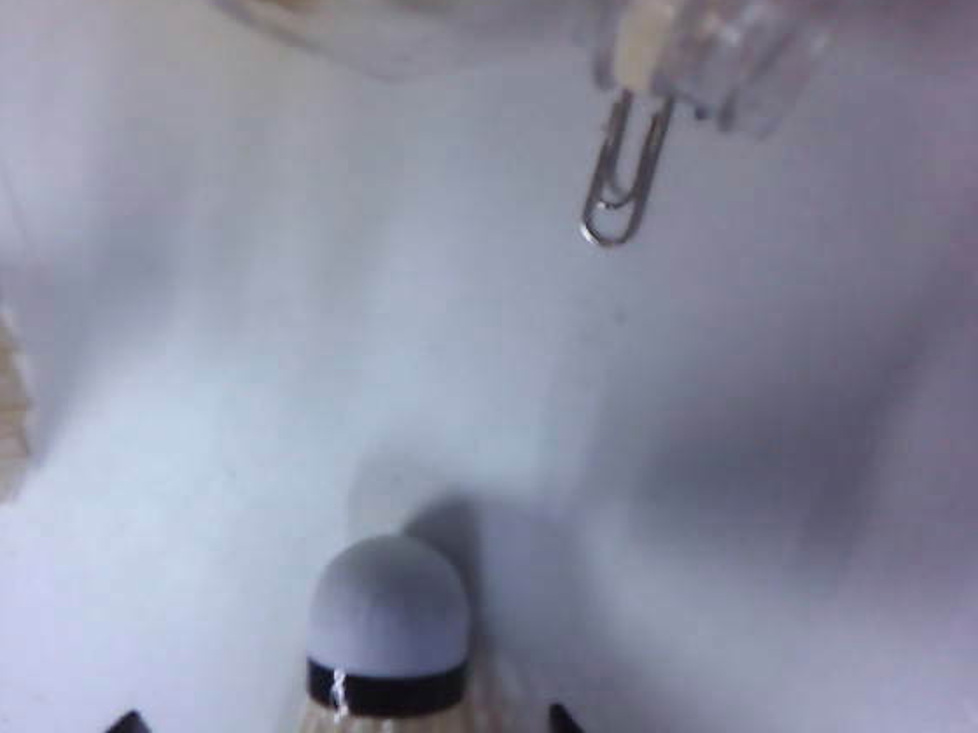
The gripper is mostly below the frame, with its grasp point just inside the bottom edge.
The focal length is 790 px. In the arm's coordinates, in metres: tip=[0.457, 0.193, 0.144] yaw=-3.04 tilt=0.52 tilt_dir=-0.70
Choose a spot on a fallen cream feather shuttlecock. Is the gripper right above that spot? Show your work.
Fallen cream feather shuttlecock: pixel (385, 693)
Spot straight below the gripper: (459, 602)
Gap right in the picture ~ -0.008 m
Gap up in the picture ~ -0.012 m
Picture right, in the arm's axes = (cos(yaw), sin(yaw)) = (cos(-3.04), sin(-3.04)) = (-0.995, -0.101)
Picture up, in the arm's axes = (-sin(yaw), cos(yaw)) = (0.101, -0.995)
Move = gap right * picture right + gap up * picture up = -0.008 * (-0.995, -0.101) + (-0.012) * (0.101, -0.995) = (0.007, 0.013) m
New position = tip + move = (0.457, 0.193) + (0.007, 0.013) = (0.464, 0.206) m
Distance to move = sqrt(0.007**2 + 0.013**2) = 0.015 m
Lined up (within 0.02 m)? 0.015 < 0.02, so yes
